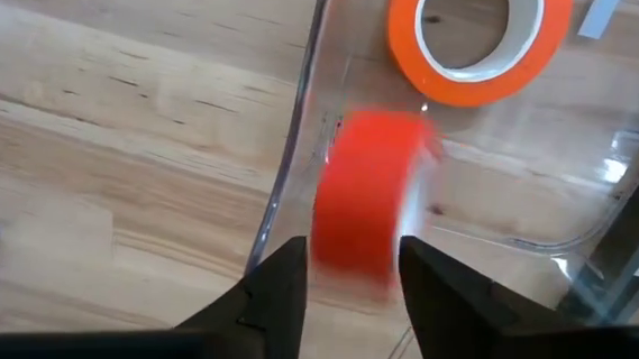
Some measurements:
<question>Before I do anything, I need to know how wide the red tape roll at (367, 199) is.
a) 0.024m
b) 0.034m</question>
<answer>a</answer>
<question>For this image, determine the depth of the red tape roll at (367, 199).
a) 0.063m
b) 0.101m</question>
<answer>b</answer>
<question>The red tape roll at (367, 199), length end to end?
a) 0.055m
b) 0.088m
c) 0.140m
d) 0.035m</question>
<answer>a</answer>
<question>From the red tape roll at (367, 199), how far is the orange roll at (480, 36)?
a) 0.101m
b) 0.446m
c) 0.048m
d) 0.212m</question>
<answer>a</answer>
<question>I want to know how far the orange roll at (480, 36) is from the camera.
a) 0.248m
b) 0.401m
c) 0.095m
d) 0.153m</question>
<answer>d</answer>
